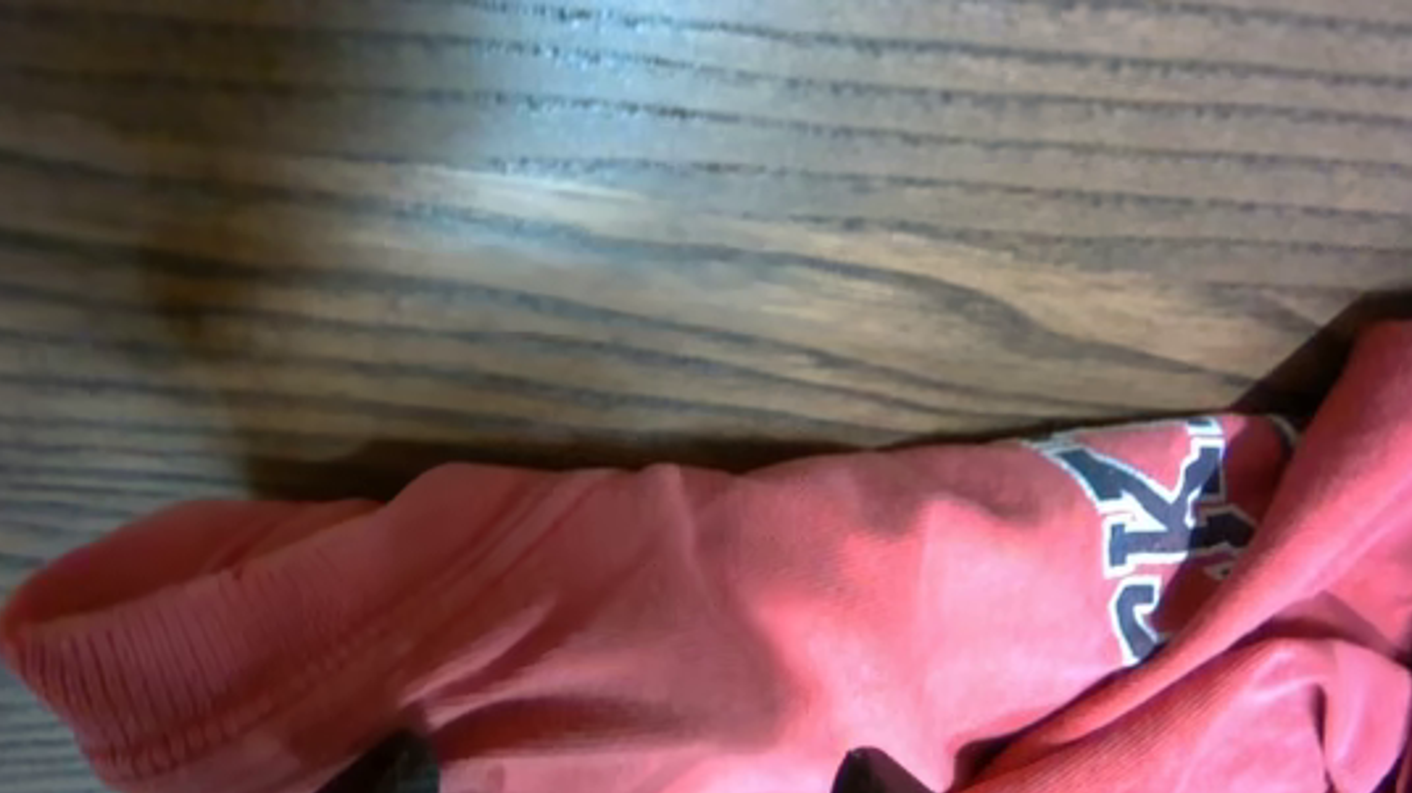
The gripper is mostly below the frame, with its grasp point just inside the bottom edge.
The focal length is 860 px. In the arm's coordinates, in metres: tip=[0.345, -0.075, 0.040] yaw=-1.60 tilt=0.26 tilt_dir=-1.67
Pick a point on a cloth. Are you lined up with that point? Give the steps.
Cloth: at (715, 580)
Going straight down, the gripper lands at: (604, 699)
Gap right in the picture ≈ 0.017 m
Gap up in the picture ≈ 0.010 m
Picture right, in the arm's axes = (cos(yaw), sin(yaw)) = (cos(-1.60), sin(-1.60)) = (-0.029, -1.000)
Picture up, in the arm's axes = (-sin(yaw), cos(yaw)) = (1.000, -0.029)
Move = gap right * picture right + gap up * picture up = 0.017 * (-0.029, -1.000) + 0.010 * (1.000, -0.029) = (0.010, -0.017) m
Goal = tip + move = (0.345, -0.075) + (0.010, -0.017) = (0.355, -0.092) m
Length of the move = sqrt(0.010^2 + (-0.017)^2) = 0.01972 m
Lined up (within 0.02 m)? 0.01972 < 0.02, so yes
